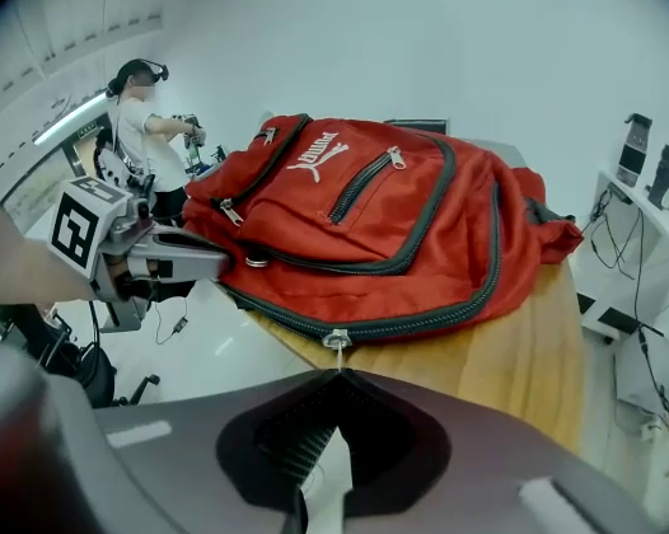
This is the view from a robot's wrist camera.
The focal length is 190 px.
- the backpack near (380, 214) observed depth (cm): 15.6
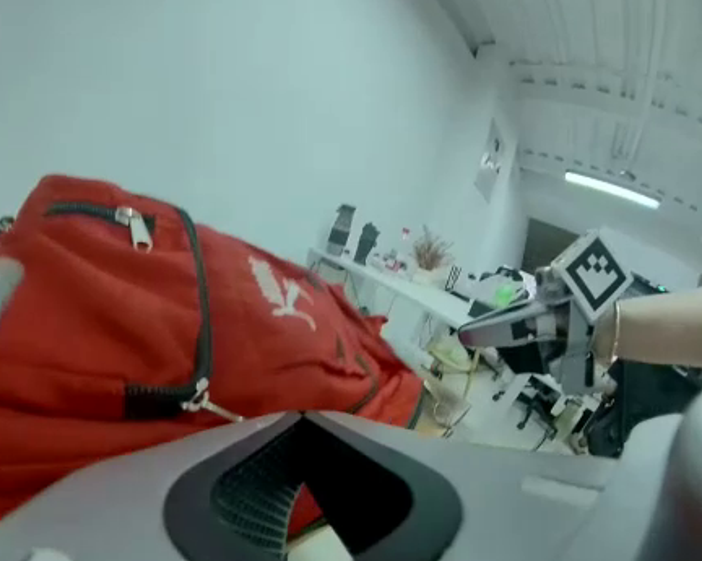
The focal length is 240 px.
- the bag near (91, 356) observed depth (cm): 6.2
